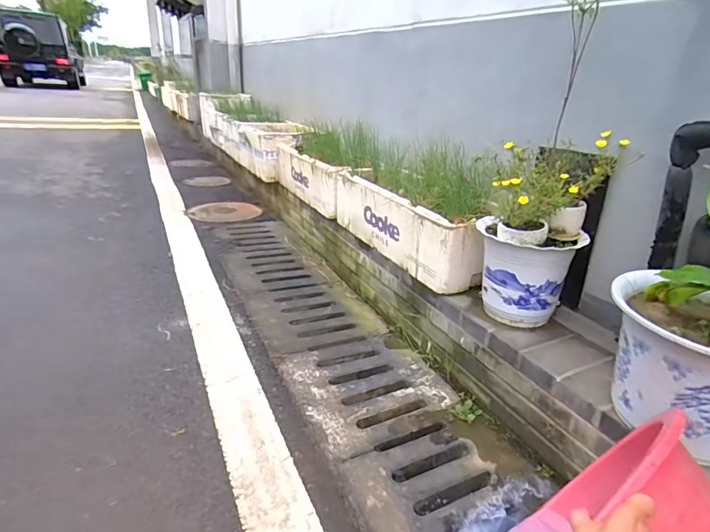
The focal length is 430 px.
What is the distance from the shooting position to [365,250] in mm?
1855

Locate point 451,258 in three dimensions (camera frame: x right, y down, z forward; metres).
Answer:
(0.303, -0.023, 1.330)

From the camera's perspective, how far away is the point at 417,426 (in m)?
1.221

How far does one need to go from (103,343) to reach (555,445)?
147.8cm

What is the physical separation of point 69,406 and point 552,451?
131.7 cm

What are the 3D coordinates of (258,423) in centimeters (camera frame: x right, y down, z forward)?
(-26.1, 43.0, 120.3)

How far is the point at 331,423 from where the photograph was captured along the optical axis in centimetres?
121.4

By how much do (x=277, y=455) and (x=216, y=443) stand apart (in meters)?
0.164

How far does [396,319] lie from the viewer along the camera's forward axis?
5.499 ft

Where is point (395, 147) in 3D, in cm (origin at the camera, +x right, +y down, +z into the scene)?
(18.3, -52.3, 189.5)

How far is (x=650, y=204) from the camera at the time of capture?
100.3 centimetres

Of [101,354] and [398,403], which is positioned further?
[101,354]

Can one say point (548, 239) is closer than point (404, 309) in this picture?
Yes

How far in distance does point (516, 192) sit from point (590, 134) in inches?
13.03

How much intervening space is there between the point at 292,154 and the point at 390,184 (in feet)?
3.042

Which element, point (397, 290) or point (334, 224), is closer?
point (397, 290)

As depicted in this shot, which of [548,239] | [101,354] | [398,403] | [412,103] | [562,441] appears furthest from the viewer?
[412,103]

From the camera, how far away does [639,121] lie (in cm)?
99.5

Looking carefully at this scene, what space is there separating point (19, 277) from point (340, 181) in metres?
1.496

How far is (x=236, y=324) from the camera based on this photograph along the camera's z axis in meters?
1.660

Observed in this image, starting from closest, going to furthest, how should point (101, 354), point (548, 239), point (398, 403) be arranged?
point (548, 239) → point (398, 403) → point (101, 354)

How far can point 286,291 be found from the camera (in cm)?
192.5

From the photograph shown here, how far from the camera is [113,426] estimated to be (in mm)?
1188
